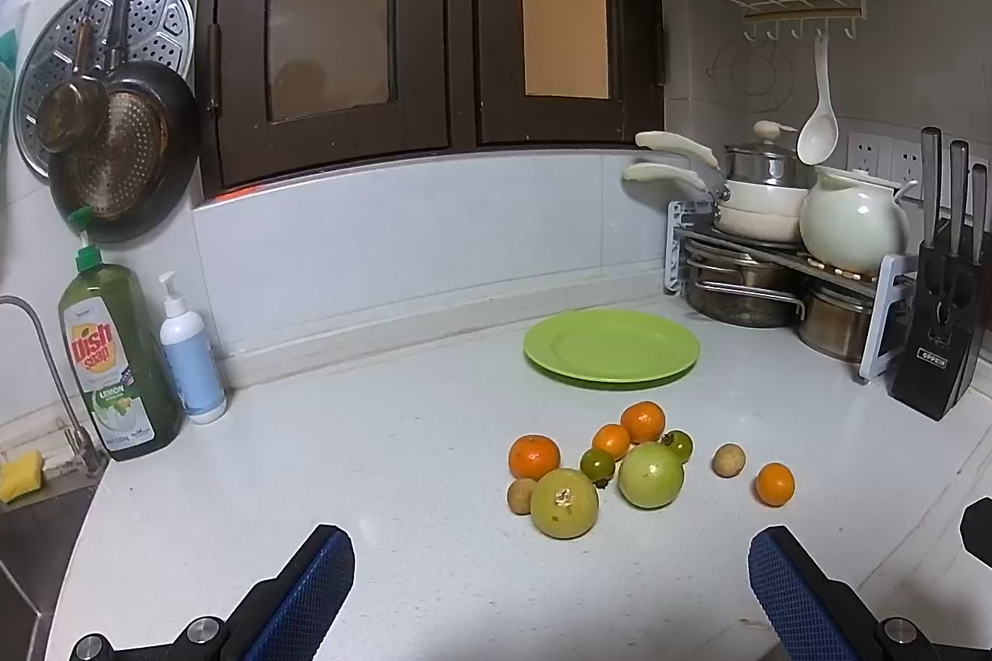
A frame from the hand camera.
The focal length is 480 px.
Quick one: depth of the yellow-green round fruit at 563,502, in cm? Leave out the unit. 31.3
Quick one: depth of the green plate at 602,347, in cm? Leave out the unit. 61.1
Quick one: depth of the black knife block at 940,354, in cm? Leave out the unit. 42.5
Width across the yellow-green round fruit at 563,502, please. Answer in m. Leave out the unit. 0.046
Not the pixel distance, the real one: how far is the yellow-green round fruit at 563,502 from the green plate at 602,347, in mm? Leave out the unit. 331
